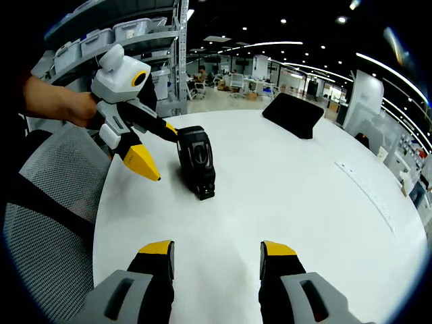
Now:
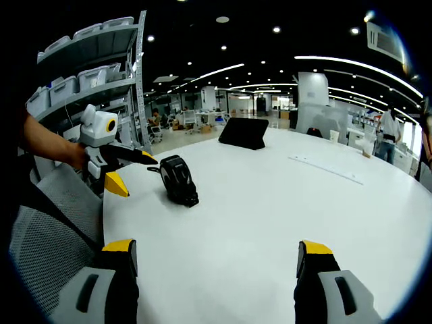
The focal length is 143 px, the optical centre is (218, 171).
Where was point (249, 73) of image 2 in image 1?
[306, 54]
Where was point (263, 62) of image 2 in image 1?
[323, 47]
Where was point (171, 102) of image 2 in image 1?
[220, 62]
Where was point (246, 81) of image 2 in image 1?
[301, 60]
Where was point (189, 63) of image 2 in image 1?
[244, 28]
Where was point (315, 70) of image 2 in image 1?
[374, 75]
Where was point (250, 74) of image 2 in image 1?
[307, 55]
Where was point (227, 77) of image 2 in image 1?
[282, 52]
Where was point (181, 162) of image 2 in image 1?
[204, 139]
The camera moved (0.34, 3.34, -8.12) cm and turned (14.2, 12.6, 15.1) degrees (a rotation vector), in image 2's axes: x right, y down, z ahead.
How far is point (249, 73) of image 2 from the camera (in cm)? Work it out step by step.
In image 1: (306, 54)
Lens distortion: too large to triangulate
Depth by eye: about 441.6 cm
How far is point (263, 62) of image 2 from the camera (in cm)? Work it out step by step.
In image 1: (323, 47)
Lens distortion: too large to triangulate
Depth by eye: about 339.8 cm
